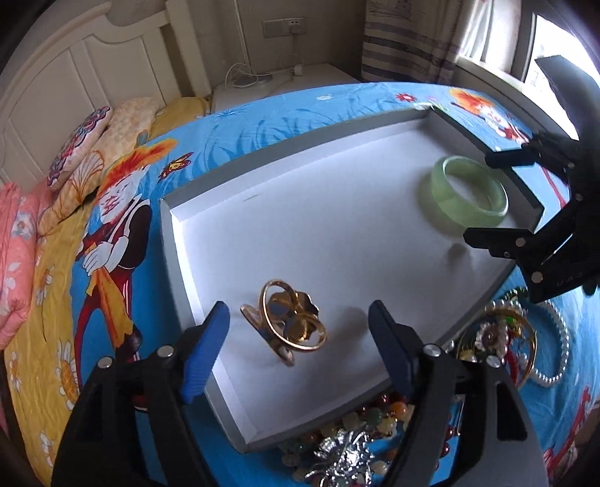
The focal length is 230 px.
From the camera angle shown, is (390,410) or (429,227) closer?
(390,410)

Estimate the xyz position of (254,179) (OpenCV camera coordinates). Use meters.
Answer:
(-0.036, -0.054, 0.179)

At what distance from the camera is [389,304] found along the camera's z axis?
128mm

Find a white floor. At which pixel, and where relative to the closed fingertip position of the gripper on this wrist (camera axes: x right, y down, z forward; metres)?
[338, 240], offset (0.026, -0.039, 0.023)

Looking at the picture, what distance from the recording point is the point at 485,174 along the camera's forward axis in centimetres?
15.9

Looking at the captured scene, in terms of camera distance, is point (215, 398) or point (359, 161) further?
point (359, 161)

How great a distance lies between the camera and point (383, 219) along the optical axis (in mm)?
158

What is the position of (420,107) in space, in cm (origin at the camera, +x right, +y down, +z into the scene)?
(13.3, -15.3, 19.4)

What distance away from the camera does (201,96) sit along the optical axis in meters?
0.745

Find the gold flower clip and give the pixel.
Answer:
(289, 322)

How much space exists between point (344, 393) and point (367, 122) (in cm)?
21.2

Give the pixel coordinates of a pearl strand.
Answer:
(566, 347)

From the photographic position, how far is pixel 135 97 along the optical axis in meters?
0.623

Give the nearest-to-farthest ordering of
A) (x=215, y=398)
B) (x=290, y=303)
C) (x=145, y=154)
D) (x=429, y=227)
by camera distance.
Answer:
(x=215, y=398) → (x=290, y=303) → (x=429, y=227) → (x=145, y=154)

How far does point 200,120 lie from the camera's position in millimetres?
273

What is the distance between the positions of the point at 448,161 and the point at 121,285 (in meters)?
0.305

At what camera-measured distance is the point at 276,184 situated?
183mm

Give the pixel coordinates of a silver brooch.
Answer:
(345, 457)

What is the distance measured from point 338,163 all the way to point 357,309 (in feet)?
0.407

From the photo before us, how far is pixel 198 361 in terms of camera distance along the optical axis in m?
0.072

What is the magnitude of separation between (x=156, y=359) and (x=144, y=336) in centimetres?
9.2

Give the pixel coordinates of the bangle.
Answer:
[469, 195]
